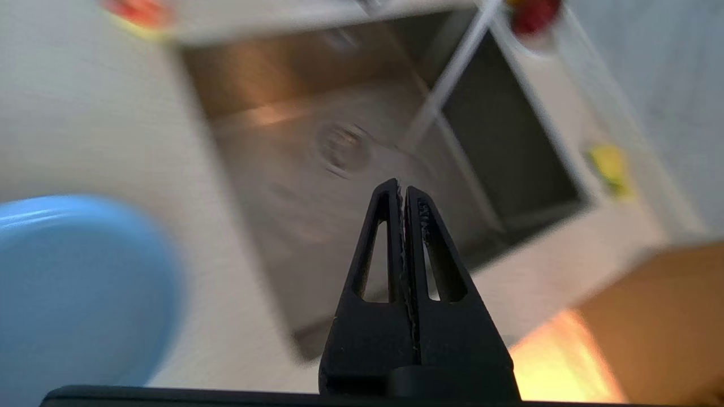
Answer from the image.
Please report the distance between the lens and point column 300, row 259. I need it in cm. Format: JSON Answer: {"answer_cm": 60.2}
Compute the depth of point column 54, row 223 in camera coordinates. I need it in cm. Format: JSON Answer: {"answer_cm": 34.4}
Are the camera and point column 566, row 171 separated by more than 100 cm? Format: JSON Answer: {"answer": false}
